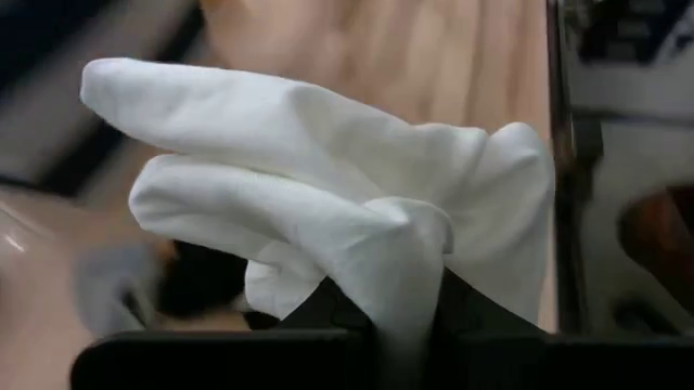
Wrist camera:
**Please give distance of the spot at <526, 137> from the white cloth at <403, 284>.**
8.1 cm

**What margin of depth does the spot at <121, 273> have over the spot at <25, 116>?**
5.5 cm

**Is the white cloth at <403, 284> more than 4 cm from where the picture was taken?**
yes

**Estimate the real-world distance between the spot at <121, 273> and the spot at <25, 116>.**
17.8 cm

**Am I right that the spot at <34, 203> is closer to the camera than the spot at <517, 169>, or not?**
no

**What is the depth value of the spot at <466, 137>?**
12.0 cm

